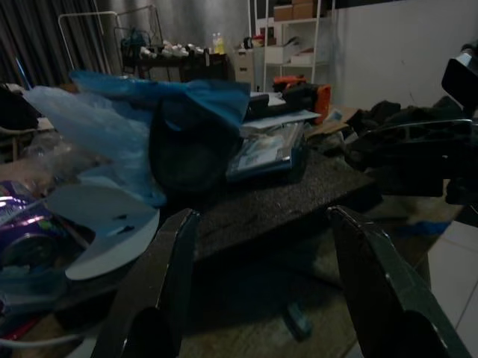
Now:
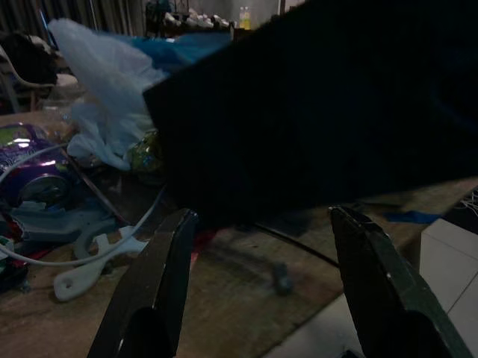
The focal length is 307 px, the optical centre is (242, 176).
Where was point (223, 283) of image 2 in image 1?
[236, 333]
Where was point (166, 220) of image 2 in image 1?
on the gripper
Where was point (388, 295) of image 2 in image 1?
on the gripper
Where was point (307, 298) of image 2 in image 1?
[330, 340]
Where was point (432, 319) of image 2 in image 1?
on the gripper
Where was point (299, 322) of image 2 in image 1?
out of view
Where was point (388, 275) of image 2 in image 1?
on the gripper
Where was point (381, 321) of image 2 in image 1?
on the gripper
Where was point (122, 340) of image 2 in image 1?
on the gripper
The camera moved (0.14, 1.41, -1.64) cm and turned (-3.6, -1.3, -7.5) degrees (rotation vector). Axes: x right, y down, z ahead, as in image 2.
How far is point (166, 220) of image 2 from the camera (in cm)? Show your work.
In image 1: it moves with the camera, so can't triangulate
Estimated depth ≈ 9.5 cm
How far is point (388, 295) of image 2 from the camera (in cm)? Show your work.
In image 1: it moves with the camera, so can't triangulate
Estimated depth ≈ 6.7 cm
